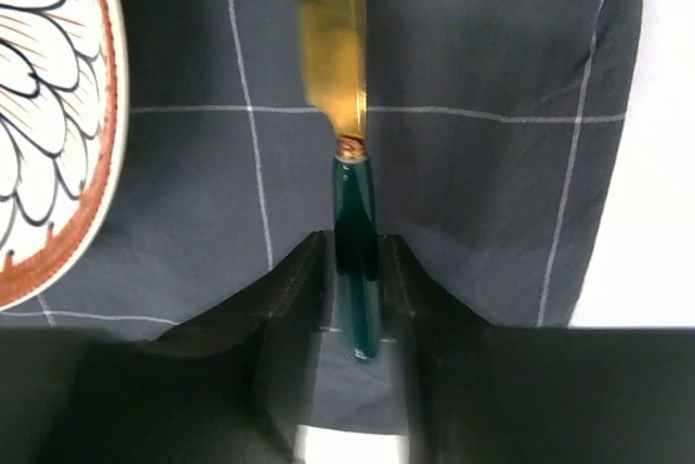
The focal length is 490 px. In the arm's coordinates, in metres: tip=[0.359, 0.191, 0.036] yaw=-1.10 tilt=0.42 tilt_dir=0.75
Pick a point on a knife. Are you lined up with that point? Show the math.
Knife: pixel (336, 48)
Where the gripper would land: (355, 245)
Gap right in the image ≈ -0.003 m
Gap up in the image ≈ 0.060 m
Image right, in the arm's axes = (cos(yaw), sin(yaw)) = (cos(-1.10), sin(-1.10)) = (0.454, -0.891)
Image up, in the arm's axes = (-sin(yaw), cos(yaw)) = (0.891, 0.454)
Move = gap right · image right + gap up · image up = -0.003 · (0.454, -0.891) + 0.060 · (0.891, 0.454) = (0.052, 0.030) m
Target = tip + move = (0.359, 0.191) + (0.052, 0.030) = (0.411, 0.221) m
Distance to move = √(0.052² + 0.030²) = 0.060 m
Lined up (within 0.02 m)? 0.060 ≥ 0.02, so no
